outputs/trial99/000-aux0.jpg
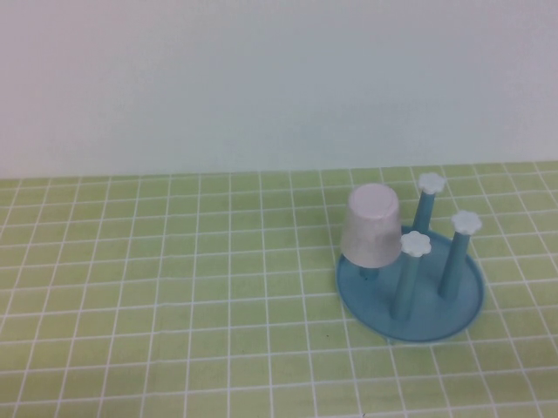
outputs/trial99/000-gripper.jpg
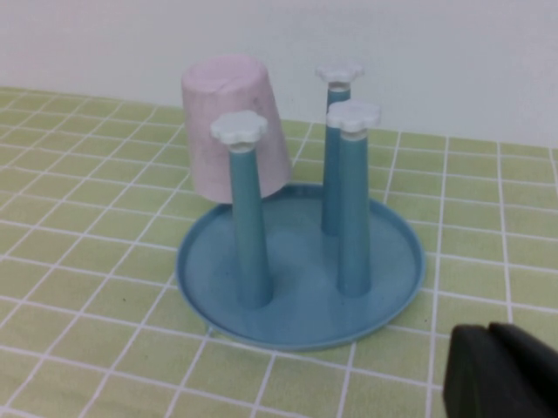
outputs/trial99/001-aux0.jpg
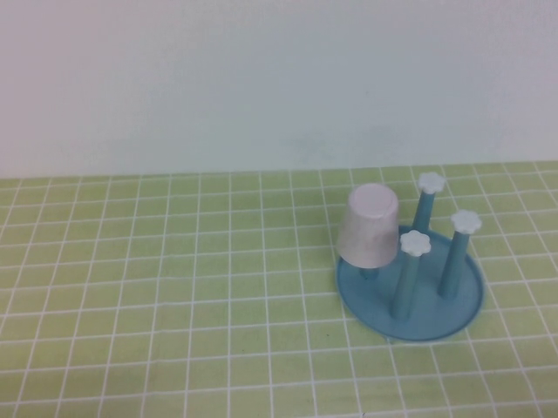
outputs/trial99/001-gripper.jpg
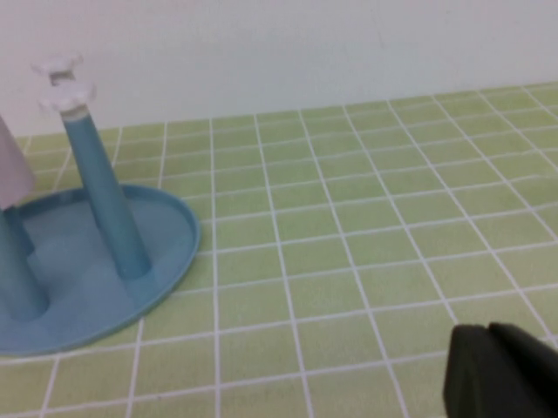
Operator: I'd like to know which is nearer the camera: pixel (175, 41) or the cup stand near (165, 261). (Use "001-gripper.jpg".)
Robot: cup stand near (165, 261)
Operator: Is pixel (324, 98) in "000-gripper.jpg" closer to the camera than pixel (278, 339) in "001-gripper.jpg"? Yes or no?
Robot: no
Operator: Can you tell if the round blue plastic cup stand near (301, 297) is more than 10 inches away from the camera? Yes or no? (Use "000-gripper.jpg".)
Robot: yes
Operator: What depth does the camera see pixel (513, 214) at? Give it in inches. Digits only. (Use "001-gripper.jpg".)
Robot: 16.9
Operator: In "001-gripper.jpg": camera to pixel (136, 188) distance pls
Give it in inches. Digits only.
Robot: 18.8
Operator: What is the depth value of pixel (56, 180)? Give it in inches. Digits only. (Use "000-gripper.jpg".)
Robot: 21.6
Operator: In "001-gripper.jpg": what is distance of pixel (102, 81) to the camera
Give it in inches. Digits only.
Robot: 22.5
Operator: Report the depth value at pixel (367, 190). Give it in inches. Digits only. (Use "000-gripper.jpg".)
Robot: 13.5
